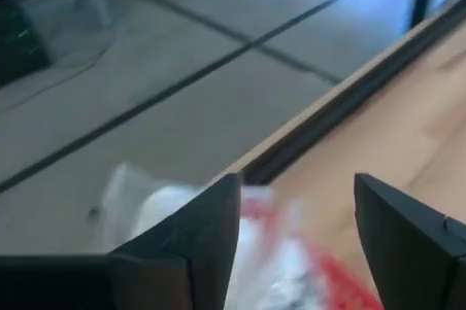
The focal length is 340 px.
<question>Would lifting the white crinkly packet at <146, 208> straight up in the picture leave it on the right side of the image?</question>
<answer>No</answer>
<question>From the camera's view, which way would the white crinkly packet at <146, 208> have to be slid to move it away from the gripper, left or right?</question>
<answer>Left</answer>
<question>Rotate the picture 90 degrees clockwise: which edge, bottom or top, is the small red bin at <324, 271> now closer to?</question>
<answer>Bottom</answer>
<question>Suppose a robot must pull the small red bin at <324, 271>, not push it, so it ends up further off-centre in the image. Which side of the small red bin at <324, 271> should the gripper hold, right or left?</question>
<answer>Right</answer>
